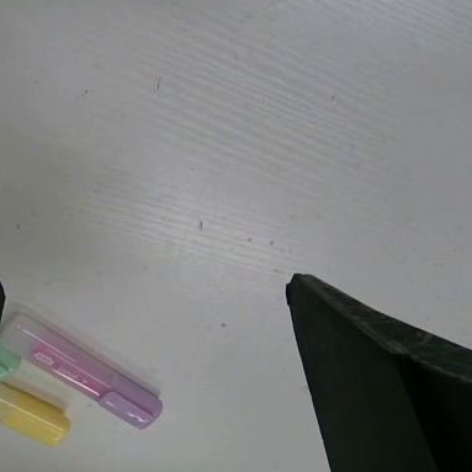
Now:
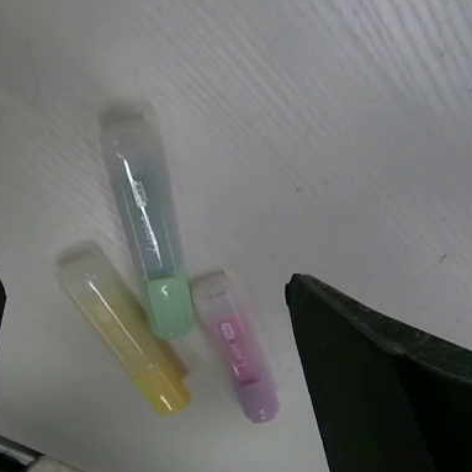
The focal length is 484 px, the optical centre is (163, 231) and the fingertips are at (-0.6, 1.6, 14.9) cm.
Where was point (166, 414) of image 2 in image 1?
[54, 445]
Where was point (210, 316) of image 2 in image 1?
[22, 351]
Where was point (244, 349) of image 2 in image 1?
[74, 369]
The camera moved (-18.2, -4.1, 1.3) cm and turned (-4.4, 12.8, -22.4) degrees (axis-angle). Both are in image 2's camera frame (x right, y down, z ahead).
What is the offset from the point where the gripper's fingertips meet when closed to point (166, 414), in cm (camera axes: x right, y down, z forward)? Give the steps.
Same point in image 1: (54, 445)
Lens distortion: small
Corrected for the turn = (54, 445) rotated by (4.4, -12.8, 22.4) degrees = (-134, 338)
Parallax in x = -134 - 166 = -300 px
Pixels from centre = -134 - 163 = -297 px
Depth = (focal length * move right - pixels from centre * move ahead) / parallax = (484 * (-18.2) - (-297) * 1.3) / (-300) = (-8808.8 - (-386.1)) / (-300) = -8422.7 / (-300) = 28.1 cm
Right of the camera = (x - centre x) * depth / focal length = (166 - 163) * 28.1 / 484 = 0.2 cm
Down from the camera = (y - centre y) * depth / focal length = (414 - 231) * 28.1 / 484 = 10.6 cm
Offset = (right, down, depth) - fingertips = (0.2, 10.6, 28.1) - (-0.6, 1.6, 14.9) = (0.8, 9.0, 13.2) cm
Is that point where the fingertips would close? no
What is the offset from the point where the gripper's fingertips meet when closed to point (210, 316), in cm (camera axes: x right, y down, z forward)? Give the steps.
Same point in image 1: (22, 351)
Lens distortion: small
Corrected for the turn = (22, 351) rotated by (4.4, -12.8, 22.4) degrees = (-133, 233)
Parallax in x = -133 - 210 = -343 px
Pixels from centre = -133 - 163 = -296 px
Depth = (focal length * move right - pixels from centre * move ahead) / parallax = (484 * (-18.2) - (-296) * 1.3) / (-343) = (-8808.8 - (-384.8)) / (-343) = -8424 / (-343) = 24.6 cm
Right of the camera = (x - centre x) * depth / focal length = (210 - 163) * 24.6 / 484 = 2.4 cm
Down from the camera = (y - centre y) * depth / focal length = (316 - 231) * 24.6 / 484 = 4.3 cm
Offset = (right, down, depth) - fingertips = (2.4, 4.3, 24.6) - (-0.6, 1.6, 14.9) = (3.0, 2.7, 9.7) cm
Is that point where the fingertips would close? no
